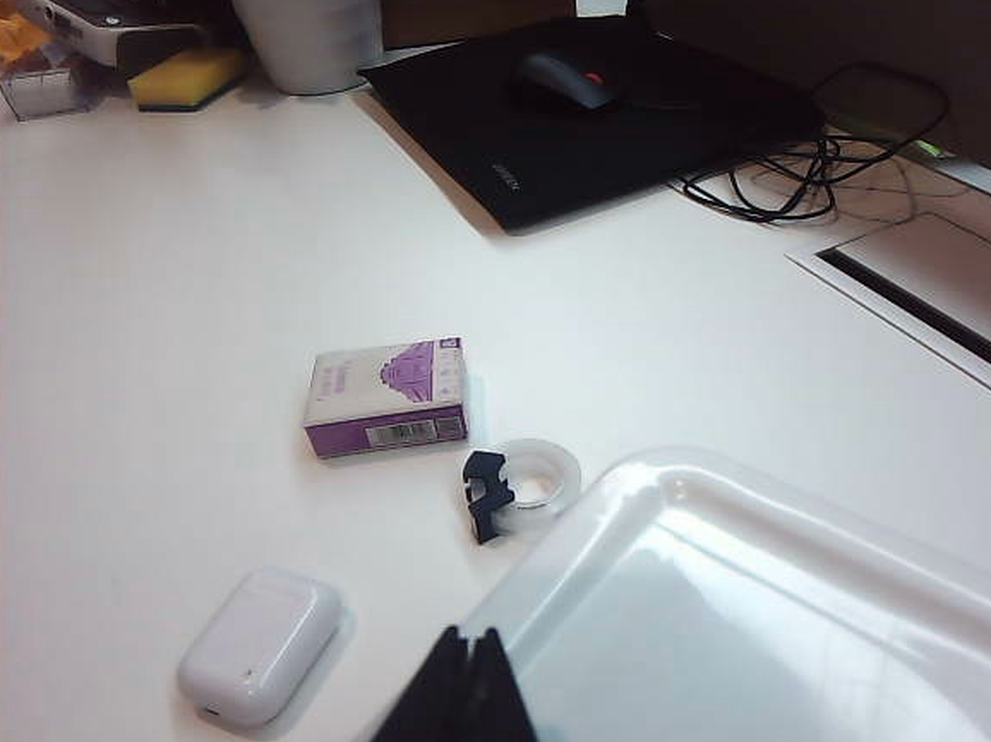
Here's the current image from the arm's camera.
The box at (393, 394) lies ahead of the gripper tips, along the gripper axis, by 23.8 centimetres.
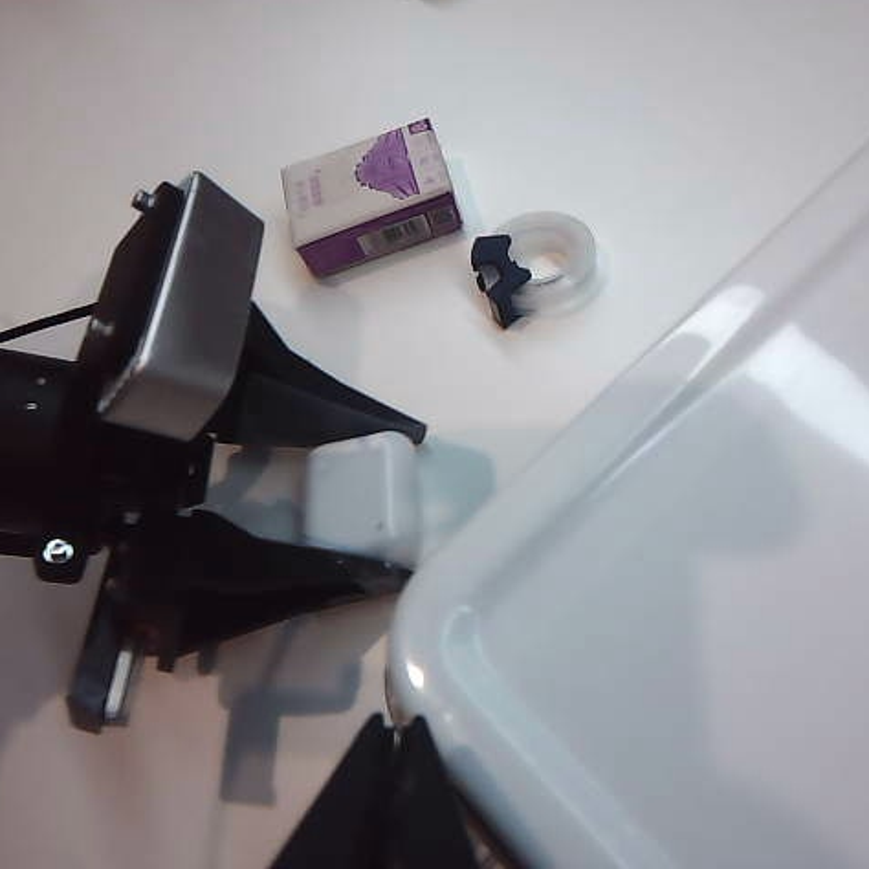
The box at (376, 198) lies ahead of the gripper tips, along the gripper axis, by 29.6 centimetres.
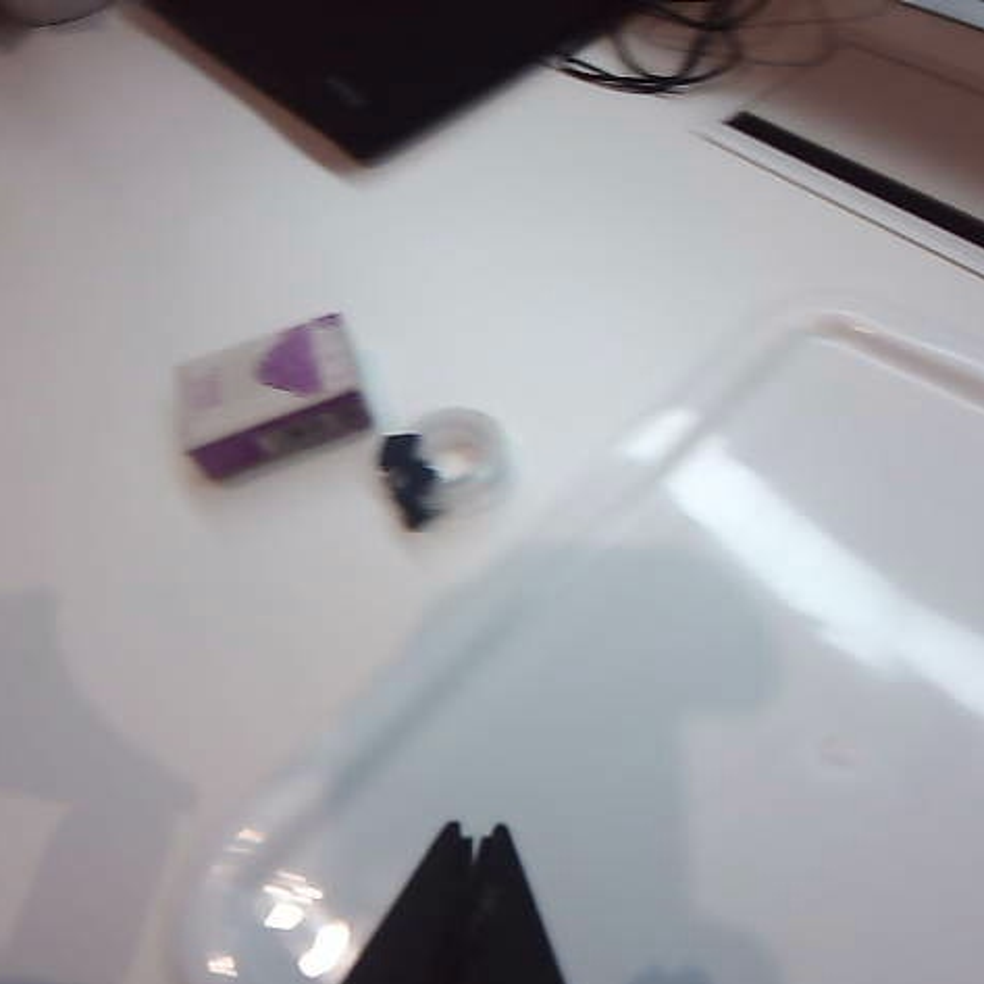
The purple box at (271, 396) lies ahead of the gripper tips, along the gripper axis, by 28.9 centimetres.
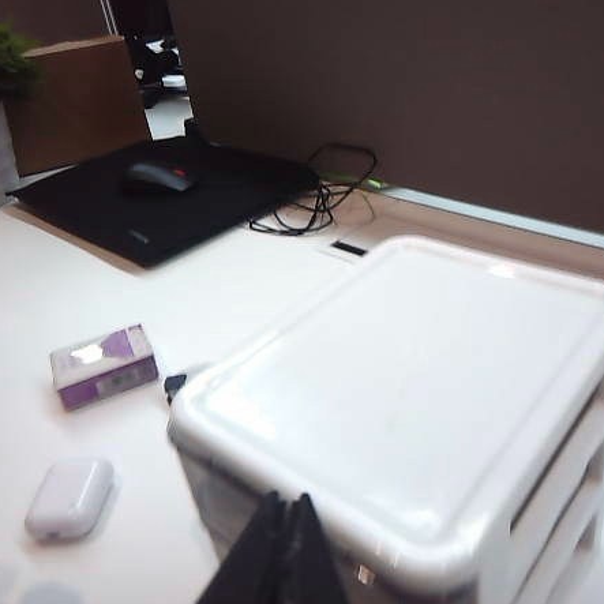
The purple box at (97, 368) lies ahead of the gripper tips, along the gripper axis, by 30.8 centimetres.
